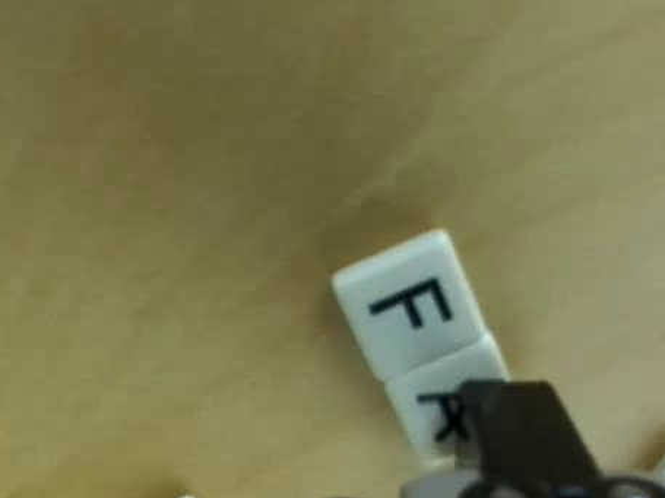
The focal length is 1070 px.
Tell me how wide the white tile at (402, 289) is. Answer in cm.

1.8

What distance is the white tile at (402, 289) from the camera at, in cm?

15.8

